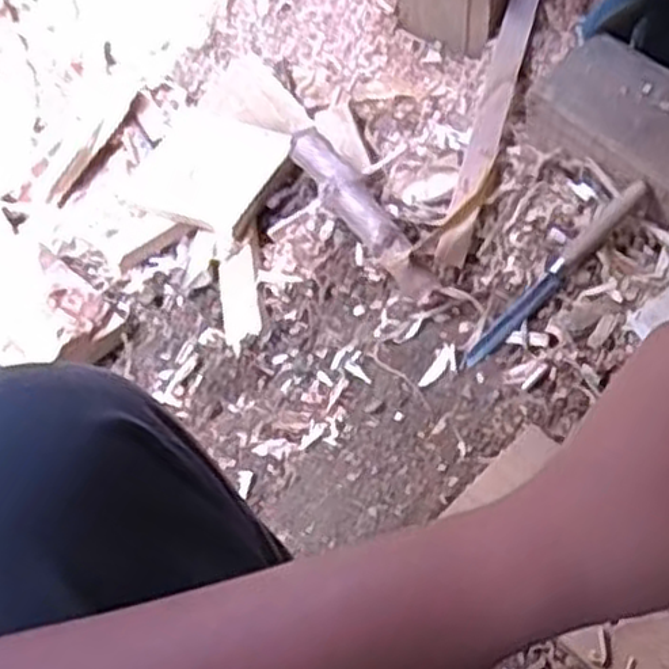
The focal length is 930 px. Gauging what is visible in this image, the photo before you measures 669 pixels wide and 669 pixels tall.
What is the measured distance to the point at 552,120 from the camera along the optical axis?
880 millimetres

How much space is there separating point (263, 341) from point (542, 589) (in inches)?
27.18

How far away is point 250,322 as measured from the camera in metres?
0.936

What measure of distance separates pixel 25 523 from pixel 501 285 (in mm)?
605

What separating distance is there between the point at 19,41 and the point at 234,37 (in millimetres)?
335

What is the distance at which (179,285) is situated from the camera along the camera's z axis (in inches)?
40.07

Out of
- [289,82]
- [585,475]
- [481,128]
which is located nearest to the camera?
[585,475]

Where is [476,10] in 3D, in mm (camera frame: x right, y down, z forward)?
(152, -337, 1009)

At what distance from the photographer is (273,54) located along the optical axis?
1.199 metres

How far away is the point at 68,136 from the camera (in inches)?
50.85

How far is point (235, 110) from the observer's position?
3.799 feet

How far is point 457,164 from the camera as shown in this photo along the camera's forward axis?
959 millimetres

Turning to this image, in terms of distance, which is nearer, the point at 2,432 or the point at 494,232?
the point at 2,432

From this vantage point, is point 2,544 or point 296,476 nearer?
point 2,544

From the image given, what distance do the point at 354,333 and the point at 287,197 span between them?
0.795ft

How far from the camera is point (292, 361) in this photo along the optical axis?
902mm

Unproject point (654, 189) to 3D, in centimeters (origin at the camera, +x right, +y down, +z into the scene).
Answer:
(28.8, -13.1, 82.4)

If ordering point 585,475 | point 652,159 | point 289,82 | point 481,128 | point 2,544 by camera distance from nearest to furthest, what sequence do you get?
point 585,475
point 2,544
point 652,159
point 481,128
point 289,82

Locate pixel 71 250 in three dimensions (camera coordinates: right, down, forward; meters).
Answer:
(-0.304, -0.094, 1.166)

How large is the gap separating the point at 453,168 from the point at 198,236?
0.291 meters

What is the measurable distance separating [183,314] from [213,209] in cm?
12.8

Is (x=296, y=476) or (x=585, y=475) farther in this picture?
(x=296, y=476)

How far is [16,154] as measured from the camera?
1310 mm
